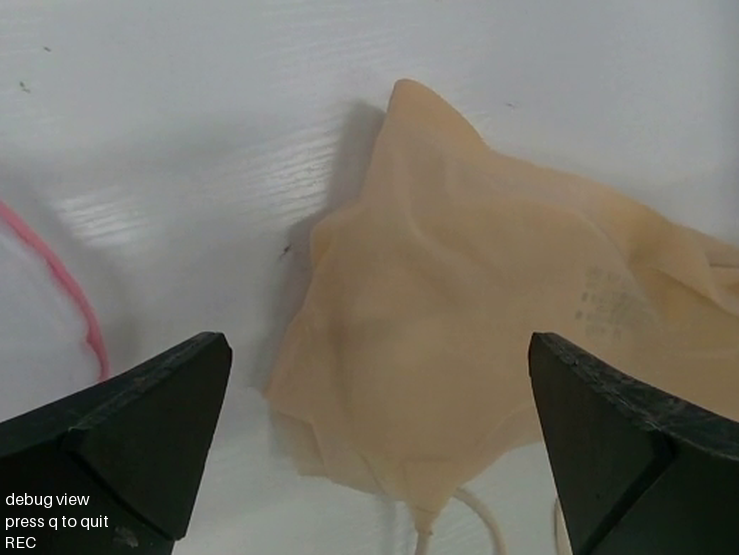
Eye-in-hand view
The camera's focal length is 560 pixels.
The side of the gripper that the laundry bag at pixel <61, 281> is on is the left.
